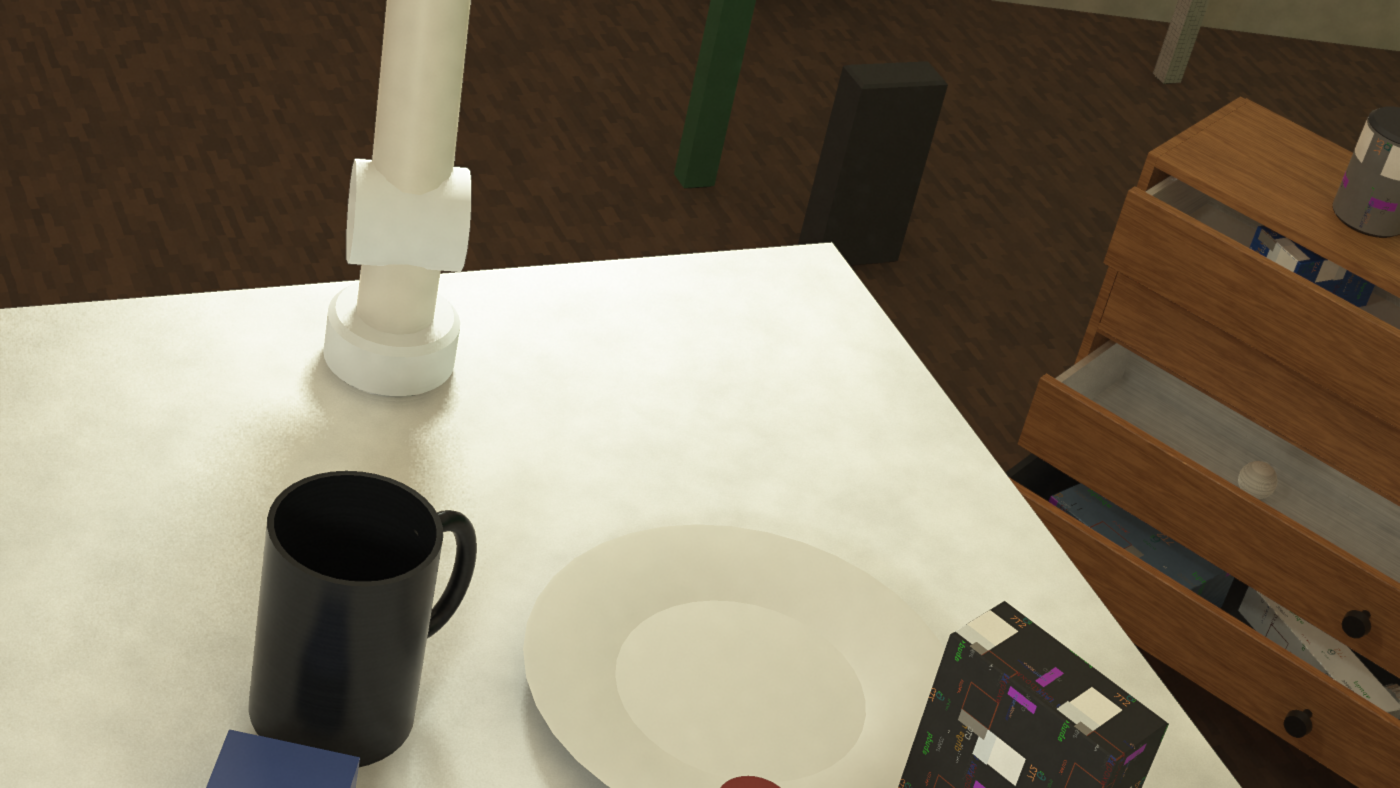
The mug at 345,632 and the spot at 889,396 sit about 18.4 in from each other.
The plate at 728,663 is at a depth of 46.3 in.
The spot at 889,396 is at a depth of 54.8 in.
